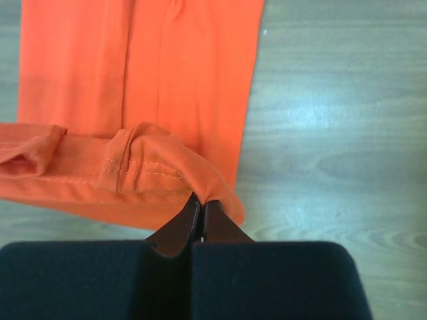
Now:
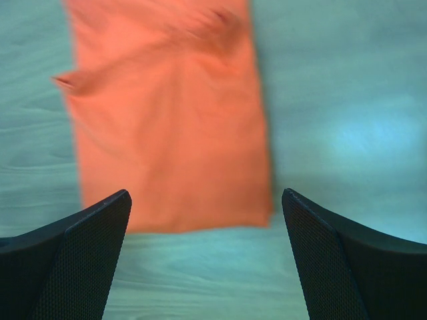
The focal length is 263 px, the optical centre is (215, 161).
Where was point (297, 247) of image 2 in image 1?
on the gripper
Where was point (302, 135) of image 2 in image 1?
[324, 29]
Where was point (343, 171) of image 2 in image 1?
[357, 71]
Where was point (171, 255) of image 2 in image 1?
hidden
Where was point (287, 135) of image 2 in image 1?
[309, 27]
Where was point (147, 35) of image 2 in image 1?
out of view
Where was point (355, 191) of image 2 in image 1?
[363, 92]
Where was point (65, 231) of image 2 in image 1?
on the gripper
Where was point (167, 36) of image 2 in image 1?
out of view
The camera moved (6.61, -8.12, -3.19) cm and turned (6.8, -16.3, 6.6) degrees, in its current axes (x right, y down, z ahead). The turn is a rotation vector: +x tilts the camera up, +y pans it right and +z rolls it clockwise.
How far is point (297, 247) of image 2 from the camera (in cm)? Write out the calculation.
Match in image 1: it moves with the camera, so can't triangulate
Depth by eye: about 12.2 cm
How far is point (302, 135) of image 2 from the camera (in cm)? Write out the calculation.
Match in image 1: (324, 29)
Lens distortion: small
With the camera's turn undone = (324, 29) rotated by (-6.8, 16.3, -6.6) degrees = (399, 31)
Disparity in y = 31 - 135 = -104 px
Pixels from centre = 31 - 161 = -130 px
Depth = (focal length * move down - pixels from centre * move ahead) / disparity = (263 * (-8.12) - (-130) * (-3.19)) / (-104) = (-2135.56 - 414.7) / (-104) = -2550.26 / (-104) = 24.5 cm
